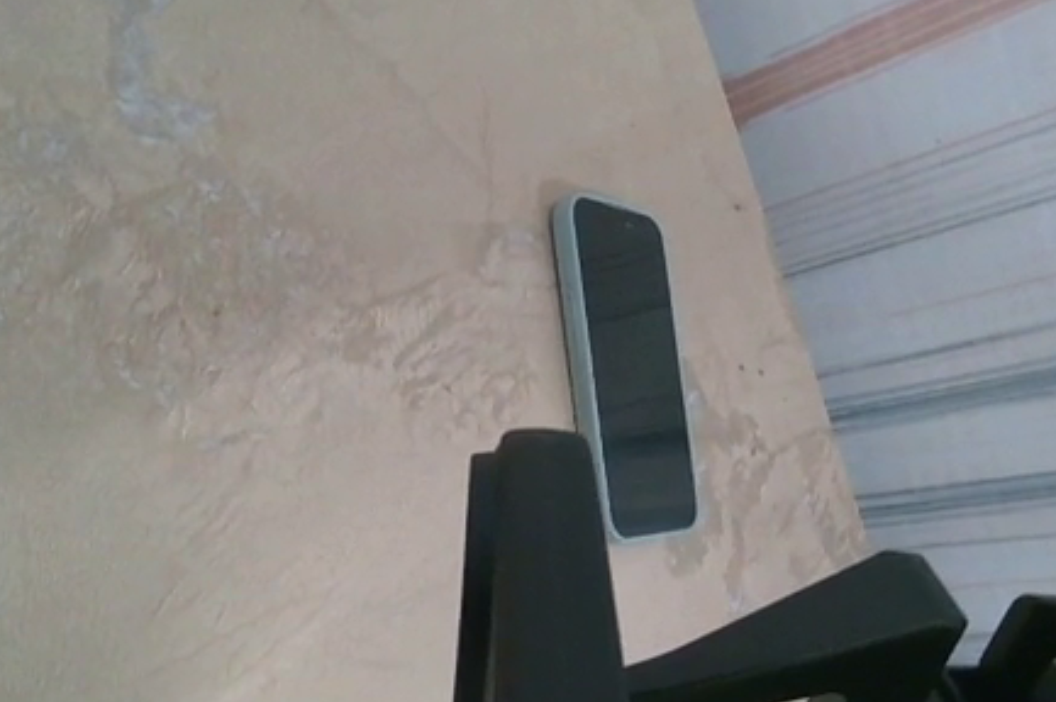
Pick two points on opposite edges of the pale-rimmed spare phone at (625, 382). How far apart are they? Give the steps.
Physical size ~ 14.8 cm
Opposite edges: (602, 199), (646, 538)
Apparent size = sqrt((646 - 602)**2 + (538 - 199)**2) = 342 px
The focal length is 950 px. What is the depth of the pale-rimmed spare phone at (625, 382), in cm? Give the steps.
Depth = focal length * physical size / apparent size = 950 * 14.8 / 342 = 41.1 cm
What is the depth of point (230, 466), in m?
0.270
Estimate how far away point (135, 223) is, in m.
0.259
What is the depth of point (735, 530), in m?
0.484
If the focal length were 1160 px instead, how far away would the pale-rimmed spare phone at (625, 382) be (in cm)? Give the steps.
Depth = focal length * physical size / apparent size = 1160 * 14.8 / 342 = 50.2 cm
